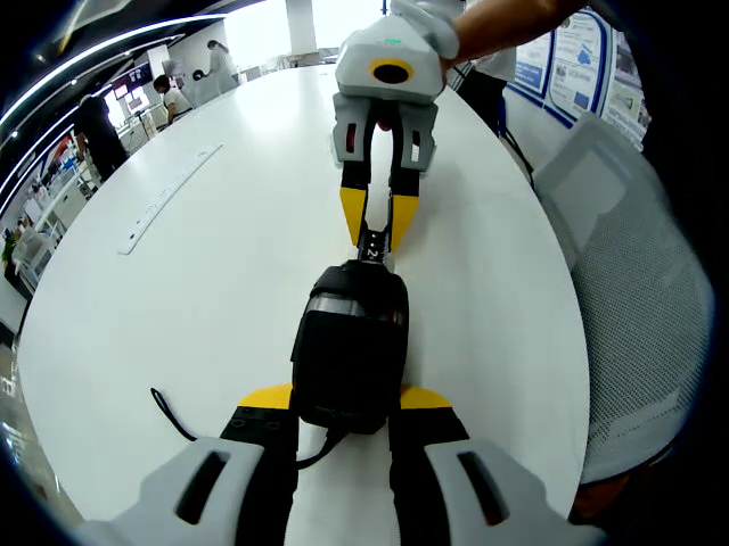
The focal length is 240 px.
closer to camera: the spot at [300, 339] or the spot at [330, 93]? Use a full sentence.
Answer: Between the spot at [330, 93] and the spot at [300, 339], the nearer to the camera turns out to be the spot at [300, 339].
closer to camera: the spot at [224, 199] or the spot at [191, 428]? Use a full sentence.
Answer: Between the spot at [191, 428] and the spot at [224, 199], the nearer to the camera turns out to be the spot at [191, 428].
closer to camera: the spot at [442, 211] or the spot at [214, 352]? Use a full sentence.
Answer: Between the spot at [214, 352] and the spot at [442, 211], the nearer to the camera turns out to be the spot at [214, 352].
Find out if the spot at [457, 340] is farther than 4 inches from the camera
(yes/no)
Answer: yes
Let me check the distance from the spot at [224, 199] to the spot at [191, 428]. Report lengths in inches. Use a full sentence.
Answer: The Euclidean distance from the spot at [224, 199] to the spot at [191, 428] measures 10 inches.
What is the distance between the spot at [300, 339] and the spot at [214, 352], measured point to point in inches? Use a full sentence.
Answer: In the real scene, the spot at [300, 339] and the spot at [214, 352] are separated by 5 inches, point to point.
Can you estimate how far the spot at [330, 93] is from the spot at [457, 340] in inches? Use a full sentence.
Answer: The vector from the spot at [457, 340] to the spot at [330, 93] has a length of 29 inches.
